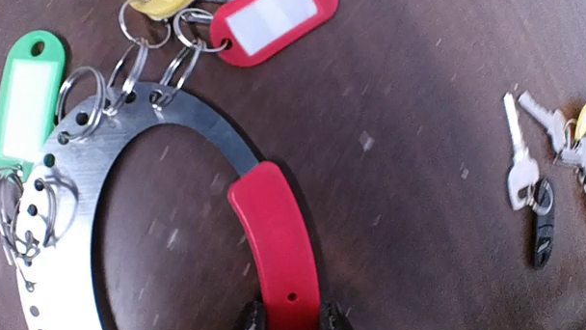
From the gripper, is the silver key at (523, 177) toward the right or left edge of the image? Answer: right
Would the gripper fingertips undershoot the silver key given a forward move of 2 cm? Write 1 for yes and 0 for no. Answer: 1
